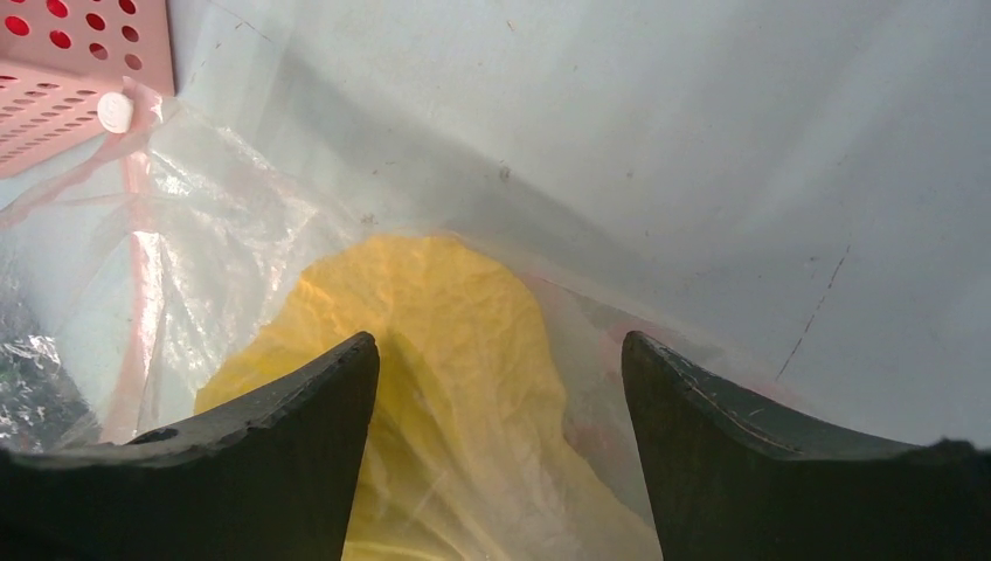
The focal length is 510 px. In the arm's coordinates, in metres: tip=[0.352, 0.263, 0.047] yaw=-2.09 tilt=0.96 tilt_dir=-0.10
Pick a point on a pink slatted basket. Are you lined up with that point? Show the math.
Pink slatted basket: pixel (77, 43)
Where the gripper would land if lowered vertically: (506, 339)
Gap right in the picture: about -0.226 m
Gap up in the picture: about 0.132 m
Picture right, in the arm's axes = (cos(yaw), sin(yaw)) = (cos(-2.09), sin(-2.09)) = (-0.496, -0.868)
Picture up, in the arm's axes = (-sin(yaw), cos(yaw)) = (0.868, -0.496)
Move = gap right * picture right + gap up * picture up = -0.226 * (-0.496, -0.868) + 0.132 * (0.868, -0.496) = (0.227, 0.131) m
Goal = tip + move = (0.352, 0.263) + (0.227, 0.131) = (0.579, 0.394) m
Length of the move = sqrt(0.227^2 + 0.131^2) = 0.262 m
Lined up (within 0.02 m)? 0.262 >= 0.02, so no
